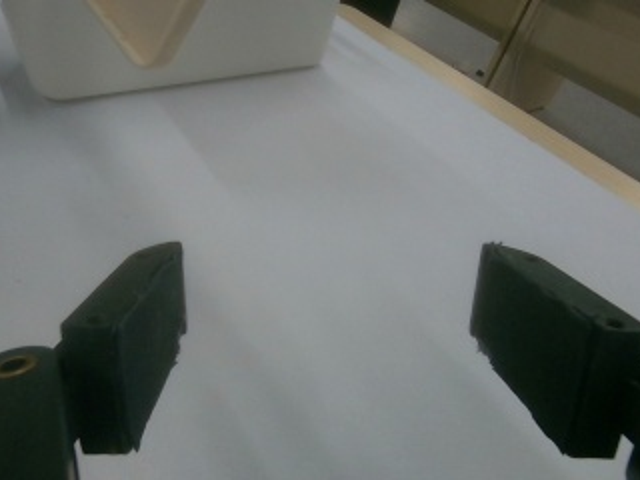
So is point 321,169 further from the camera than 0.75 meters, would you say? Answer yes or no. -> No.
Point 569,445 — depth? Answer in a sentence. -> I'd estimate 0.076 meters.
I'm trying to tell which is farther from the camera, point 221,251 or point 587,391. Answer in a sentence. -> That's point 221,251.
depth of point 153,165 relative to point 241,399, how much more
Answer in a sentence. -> Depth difference is 0.095 meters.
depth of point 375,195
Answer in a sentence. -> I'd estimate 0.309 meters.
